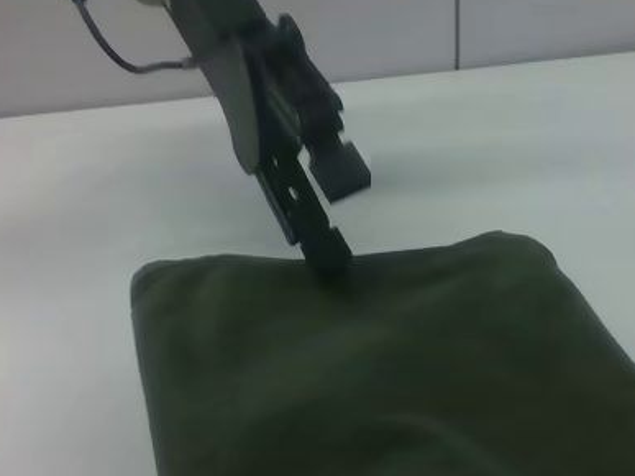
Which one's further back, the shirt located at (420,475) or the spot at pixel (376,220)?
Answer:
The spot at pixel (376,220).
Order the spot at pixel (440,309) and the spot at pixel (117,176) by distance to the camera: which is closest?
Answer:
The spot at pixel (440,309).
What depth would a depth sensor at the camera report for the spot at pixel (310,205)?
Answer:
Around 0.519 m.
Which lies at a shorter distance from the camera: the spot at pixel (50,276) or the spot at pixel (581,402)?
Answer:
The spot at pixel (581,402).
